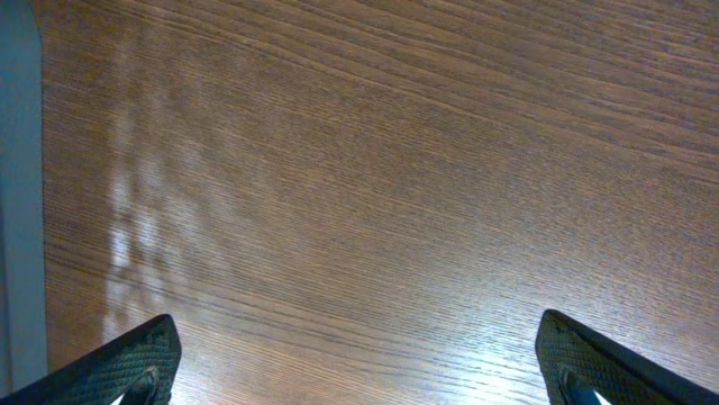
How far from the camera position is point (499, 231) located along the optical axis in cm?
19.7

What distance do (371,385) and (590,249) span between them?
0.156 meters

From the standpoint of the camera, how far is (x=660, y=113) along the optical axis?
170 millimetres

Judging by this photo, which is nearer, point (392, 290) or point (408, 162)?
point (408, 162)

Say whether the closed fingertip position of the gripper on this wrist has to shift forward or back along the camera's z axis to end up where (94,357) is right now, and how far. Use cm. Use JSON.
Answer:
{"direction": "back", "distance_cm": 2.6}

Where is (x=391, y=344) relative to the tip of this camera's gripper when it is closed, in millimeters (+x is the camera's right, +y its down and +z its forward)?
(20, 54, 132)

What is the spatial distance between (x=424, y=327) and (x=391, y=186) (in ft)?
0.296

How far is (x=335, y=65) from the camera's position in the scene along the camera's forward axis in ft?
0.599

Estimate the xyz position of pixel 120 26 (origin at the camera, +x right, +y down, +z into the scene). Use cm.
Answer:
(-12.6, -9.3, 19.0)

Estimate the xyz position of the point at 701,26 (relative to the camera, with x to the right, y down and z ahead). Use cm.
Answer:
(14.9, -7.7, 15.8)

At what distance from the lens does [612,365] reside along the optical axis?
0.222 ft

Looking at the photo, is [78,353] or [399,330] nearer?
[399,330]

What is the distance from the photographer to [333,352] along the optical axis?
0.769 feet

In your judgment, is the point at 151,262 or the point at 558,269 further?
the point at 151,262

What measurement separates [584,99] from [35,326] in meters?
0.364

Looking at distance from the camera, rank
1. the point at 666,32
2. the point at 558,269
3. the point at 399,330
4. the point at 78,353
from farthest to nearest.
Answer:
the point at 78,353, the point at 399,330, the point at 558,269, the point at 666,32

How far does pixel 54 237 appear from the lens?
0.236 meters

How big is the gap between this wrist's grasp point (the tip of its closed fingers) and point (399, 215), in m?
0.112

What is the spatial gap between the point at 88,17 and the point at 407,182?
0.625 feet

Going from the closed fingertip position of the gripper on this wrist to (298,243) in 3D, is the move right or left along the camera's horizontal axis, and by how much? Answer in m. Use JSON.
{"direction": "left", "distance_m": 0.035}

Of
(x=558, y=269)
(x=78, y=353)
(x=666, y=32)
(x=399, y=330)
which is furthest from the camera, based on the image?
(x=78, y=353)

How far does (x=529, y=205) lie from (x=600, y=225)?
38 millimetres

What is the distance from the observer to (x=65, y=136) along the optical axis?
213 millimetres

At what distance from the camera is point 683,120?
170 mm

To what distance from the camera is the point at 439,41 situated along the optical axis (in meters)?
0.173

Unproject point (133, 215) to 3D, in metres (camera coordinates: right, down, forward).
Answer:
(-0.140, 0.008, 0.223)

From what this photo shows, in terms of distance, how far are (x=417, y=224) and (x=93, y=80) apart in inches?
7.75
